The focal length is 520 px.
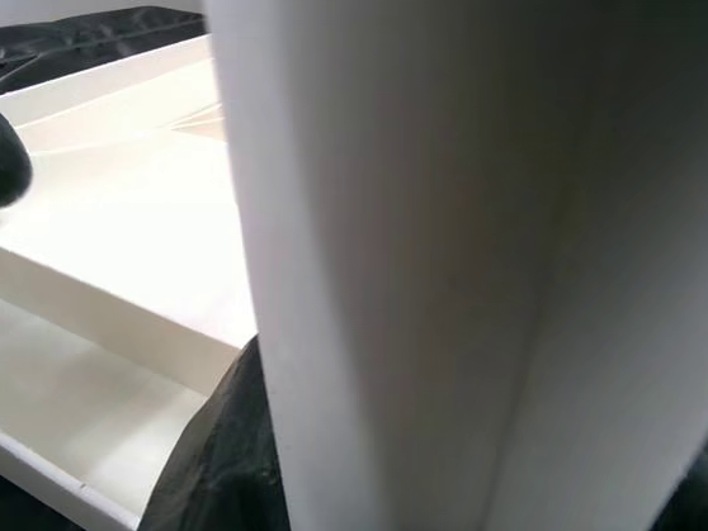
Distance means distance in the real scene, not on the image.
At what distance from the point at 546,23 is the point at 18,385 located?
197 mm

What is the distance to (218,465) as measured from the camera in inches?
2.41

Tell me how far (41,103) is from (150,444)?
212mm

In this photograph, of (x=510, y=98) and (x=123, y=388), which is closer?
(x=510, y=98)

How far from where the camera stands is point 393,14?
0.04m

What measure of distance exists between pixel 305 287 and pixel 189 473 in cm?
2.6

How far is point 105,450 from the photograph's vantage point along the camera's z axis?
0.16 metres

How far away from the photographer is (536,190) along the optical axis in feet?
0.15

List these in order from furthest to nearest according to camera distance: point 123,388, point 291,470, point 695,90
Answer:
point 123,388, point 291,470, point 695,90

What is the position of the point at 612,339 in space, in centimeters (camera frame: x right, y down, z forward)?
(2.6, 0.8, 5.2)

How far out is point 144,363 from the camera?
0.19 m

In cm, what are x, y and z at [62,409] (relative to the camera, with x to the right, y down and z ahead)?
(-9.4, 4.7, 17.1)

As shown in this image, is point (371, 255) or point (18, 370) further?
point (18, 370)

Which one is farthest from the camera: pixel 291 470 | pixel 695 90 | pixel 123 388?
pixel 123 388

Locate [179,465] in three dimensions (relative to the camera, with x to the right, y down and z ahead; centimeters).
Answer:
(-2.1, 2.4, 6.3)

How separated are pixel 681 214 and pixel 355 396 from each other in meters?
0.04

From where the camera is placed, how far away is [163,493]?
0.06 metres

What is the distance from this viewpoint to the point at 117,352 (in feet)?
0.63

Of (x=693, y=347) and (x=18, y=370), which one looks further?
(x=18, y=370)

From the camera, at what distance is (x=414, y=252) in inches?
2.03

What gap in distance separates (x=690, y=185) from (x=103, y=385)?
7.27 inches

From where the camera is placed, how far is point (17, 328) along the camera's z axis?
199 millimetres

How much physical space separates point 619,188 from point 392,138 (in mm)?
21
